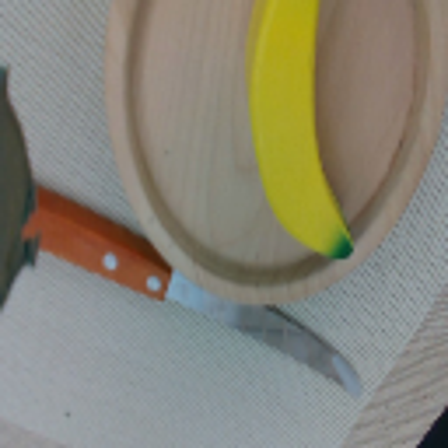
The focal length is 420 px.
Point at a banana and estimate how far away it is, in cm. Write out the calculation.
Location: (299, 120)
Edge pixels: (252, 136), (314, 127)
Apparent span = sqrt((314 - 252)^2 + (136 - 127)^2) = 63 px
True span: about 2.1 cm
Distance = focal length * true span / apparent span = 420 * 2.1 / 63 = 14.0 cm
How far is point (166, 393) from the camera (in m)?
0.224
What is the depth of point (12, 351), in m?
0.213
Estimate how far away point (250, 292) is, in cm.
18.0
